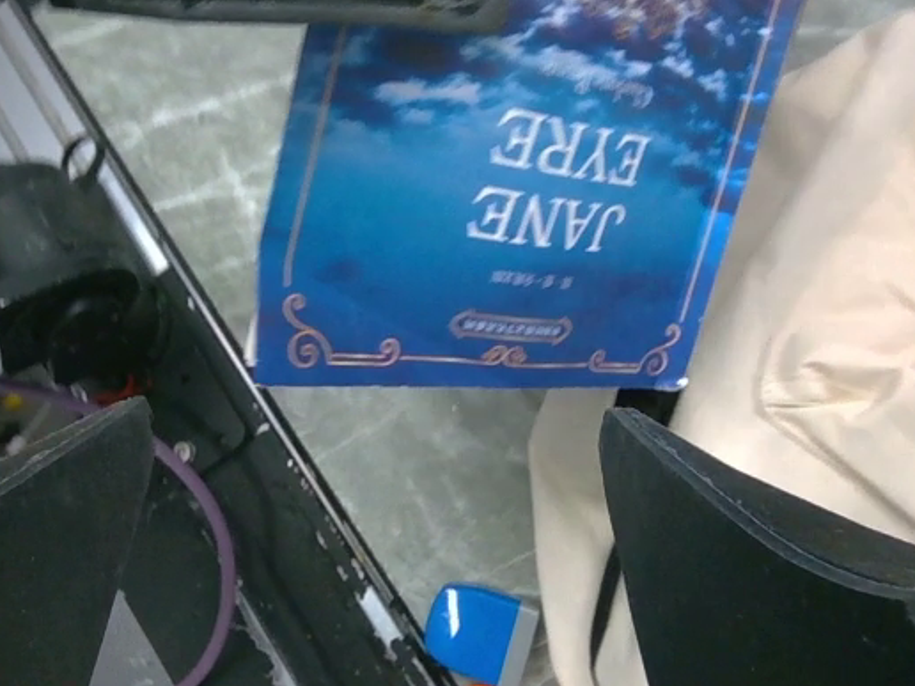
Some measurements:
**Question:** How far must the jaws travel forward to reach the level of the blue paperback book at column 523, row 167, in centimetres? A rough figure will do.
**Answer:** 7 cm

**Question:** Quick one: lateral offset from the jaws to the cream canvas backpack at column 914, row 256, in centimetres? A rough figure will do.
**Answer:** right 23 cm

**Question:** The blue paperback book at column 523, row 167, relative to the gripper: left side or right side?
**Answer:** right

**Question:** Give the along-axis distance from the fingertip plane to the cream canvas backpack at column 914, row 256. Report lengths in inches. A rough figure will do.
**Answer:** 6 in

